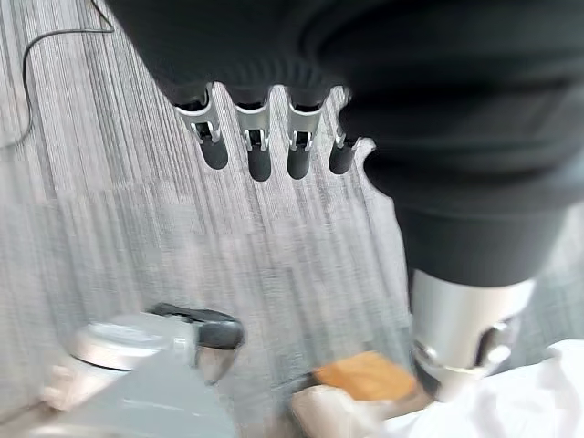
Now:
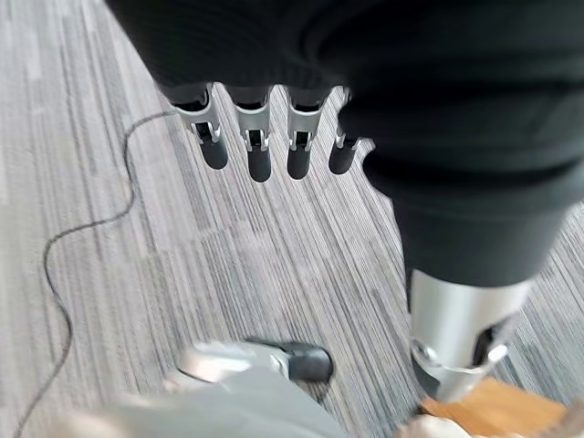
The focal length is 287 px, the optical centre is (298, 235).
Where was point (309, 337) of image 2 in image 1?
[223, 306]
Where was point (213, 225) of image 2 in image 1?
[130, 179]
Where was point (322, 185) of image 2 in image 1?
hidden
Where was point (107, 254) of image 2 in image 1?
out of view
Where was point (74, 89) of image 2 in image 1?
out of view
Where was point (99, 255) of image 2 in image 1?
out of view
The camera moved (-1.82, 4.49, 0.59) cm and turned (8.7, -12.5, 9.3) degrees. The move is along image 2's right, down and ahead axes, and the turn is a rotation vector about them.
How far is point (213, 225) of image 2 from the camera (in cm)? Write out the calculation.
In image 1: (130, 179)
Lens distortion: small
Corrected for the turn = (130, 179) rotated by (-8.7, 12.5, -9.3) degrees = (204, 246)
Disparity in y = 246 − 225 = 21 px
Pixels from centre = 246 − 235 = 11 px
Depth = (focal length × move down − pixels from centre × move ahead) ÷ disparity = (287 × 4.49 − 11 × 0.59) ÷ 21 = (1288.63 − 6.49) ÷ 21 = 1282.14 ÷ 21 = 61.1 cm
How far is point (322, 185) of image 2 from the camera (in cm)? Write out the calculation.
In image 1: hidden, so can't triangulate
Estimated depth ≈ 63.1 cm
